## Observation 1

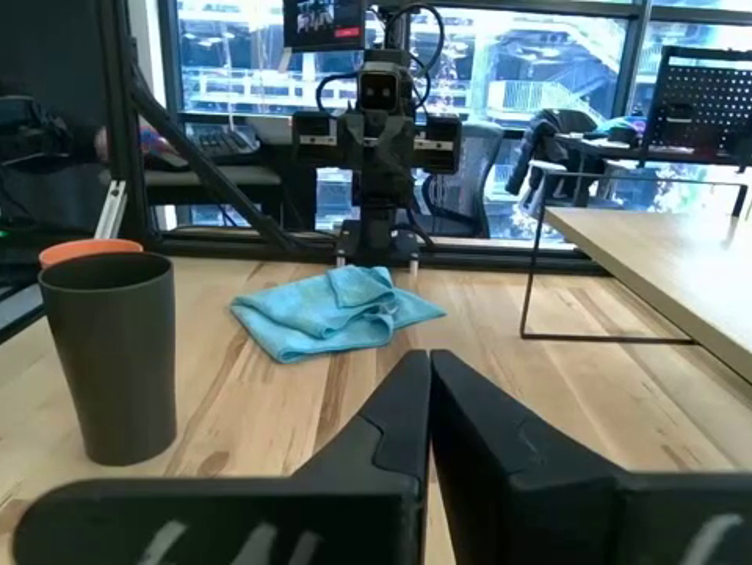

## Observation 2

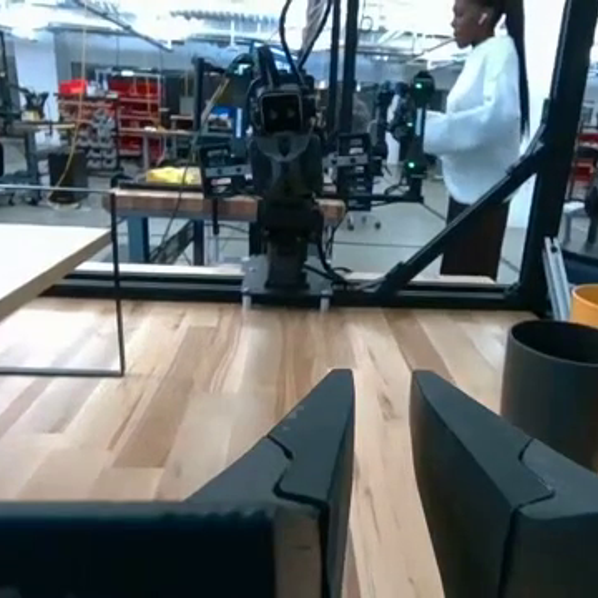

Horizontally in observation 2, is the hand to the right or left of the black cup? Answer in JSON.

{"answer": "left"}

